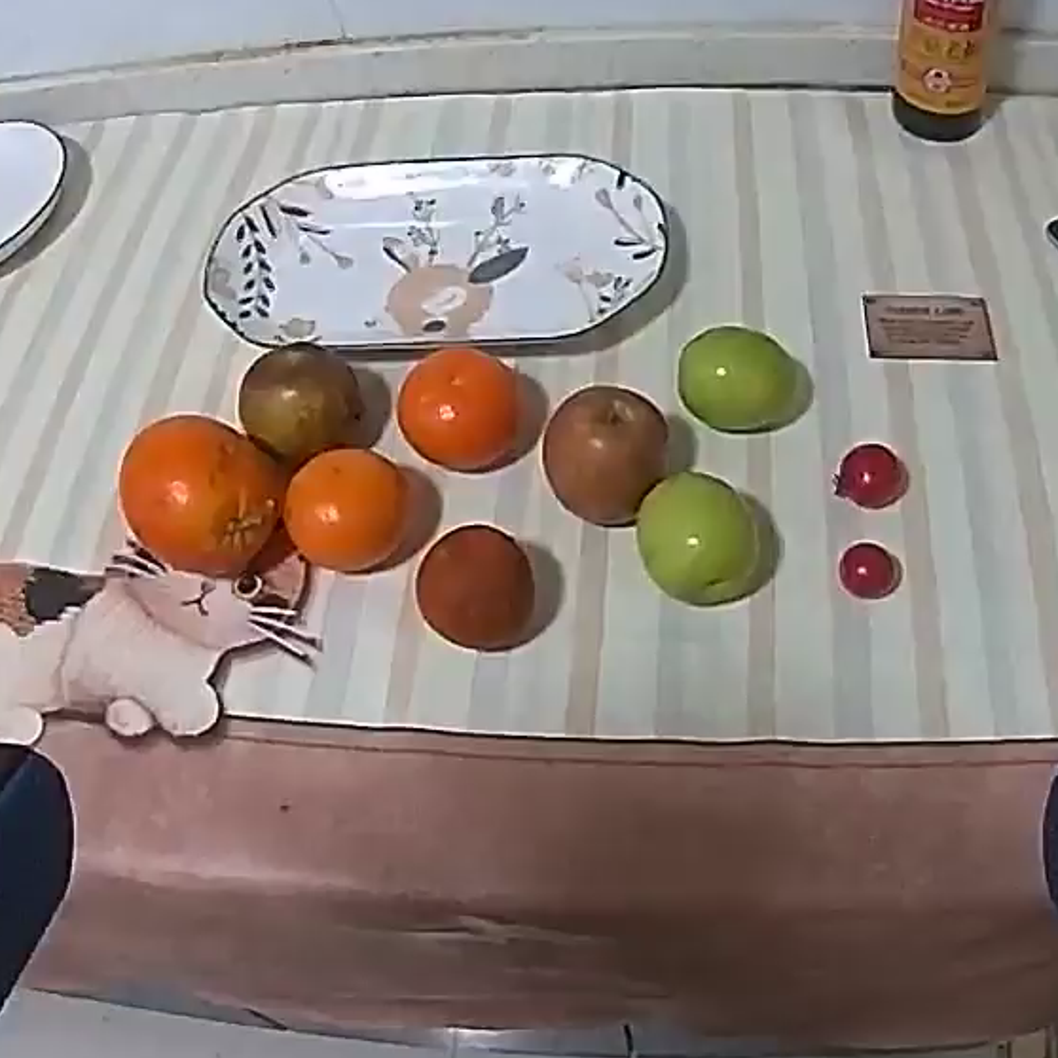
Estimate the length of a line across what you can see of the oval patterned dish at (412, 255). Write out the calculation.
Real size ≈ 28.0 cm
Opposite edges: (208, 262), (668, 245)
Size in the image = √((668 − 208)² + (262 − 245)²) = 460 px
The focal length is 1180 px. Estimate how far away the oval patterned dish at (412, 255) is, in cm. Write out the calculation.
Distance = focal length × real size / size in the image = 1180 × 28.0 / 460 = 71.8 cm
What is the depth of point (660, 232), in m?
0.674
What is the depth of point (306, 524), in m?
0.556
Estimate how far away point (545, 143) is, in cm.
77.7
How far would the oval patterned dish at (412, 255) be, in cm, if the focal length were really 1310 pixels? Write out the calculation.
Distance = focal length × real size / size in the image = 1310 × 28.0 / 460 = 79.7 cm
